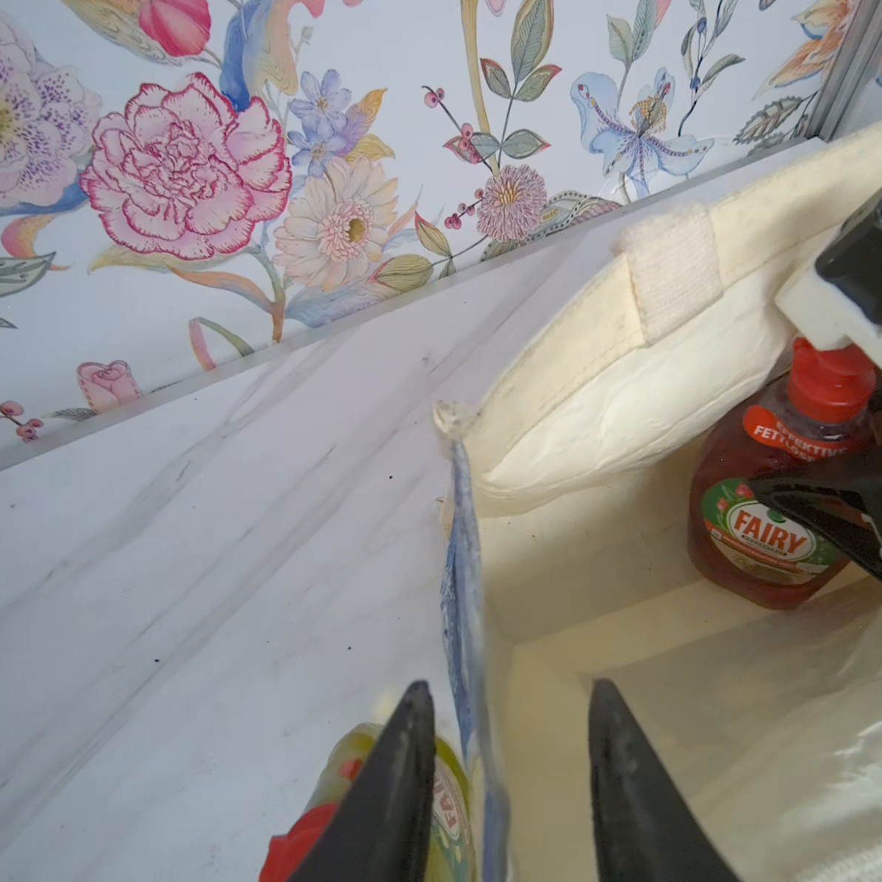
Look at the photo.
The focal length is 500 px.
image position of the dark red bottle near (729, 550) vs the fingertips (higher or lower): higher
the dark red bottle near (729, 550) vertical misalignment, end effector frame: down by 3.9in
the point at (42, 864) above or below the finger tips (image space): below
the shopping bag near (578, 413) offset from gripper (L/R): right by 1.1in
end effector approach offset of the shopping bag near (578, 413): 4.9in
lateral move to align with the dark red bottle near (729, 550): right by 4.9in
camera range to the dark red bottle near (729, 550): 11.3in
